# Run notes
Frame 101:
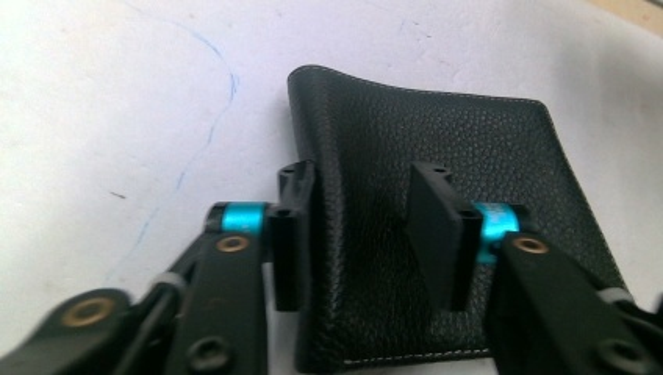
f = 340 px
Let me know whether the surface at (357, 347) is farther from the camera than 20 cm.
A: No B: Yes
A
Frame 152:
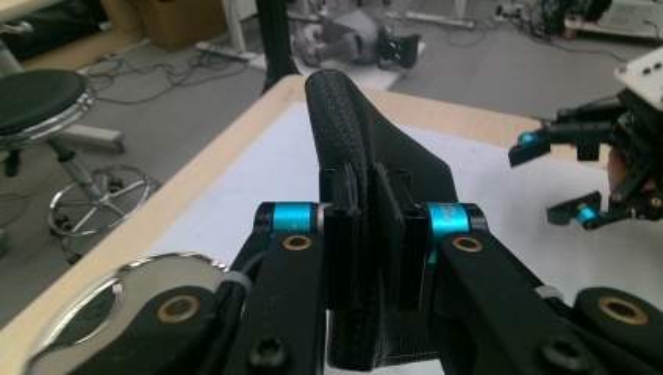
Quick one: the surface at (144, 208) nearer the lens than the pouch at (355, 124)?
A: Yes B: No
B
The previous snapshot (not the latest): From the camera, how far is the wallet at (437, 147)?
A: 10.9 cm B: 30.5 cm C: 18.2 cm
A
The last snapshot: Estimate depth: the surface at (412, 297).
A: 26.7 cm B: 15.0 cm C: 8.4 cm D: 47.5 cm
C
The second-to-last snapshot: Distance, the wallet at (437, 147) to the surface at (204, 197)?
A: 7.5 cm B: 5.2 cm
A
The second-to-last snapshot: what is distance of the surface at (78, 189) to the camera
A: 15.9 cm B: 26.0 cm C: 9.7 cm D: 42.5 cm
C
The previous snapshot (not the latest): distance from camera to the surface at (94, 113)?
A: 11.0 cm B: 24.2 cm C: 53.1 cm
A
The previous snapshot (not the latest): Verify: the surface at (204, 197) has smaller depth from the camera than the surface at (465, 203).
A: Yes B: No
B
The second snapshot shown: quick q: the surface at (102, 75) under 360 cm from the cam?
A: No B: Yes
B
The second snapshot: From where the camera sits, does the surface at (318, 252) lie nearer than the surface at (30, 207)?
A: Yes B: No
A
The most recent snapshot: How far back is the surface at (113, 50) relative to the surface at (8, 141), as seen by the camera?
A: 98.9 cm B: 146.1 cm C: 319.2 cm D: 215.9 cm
B
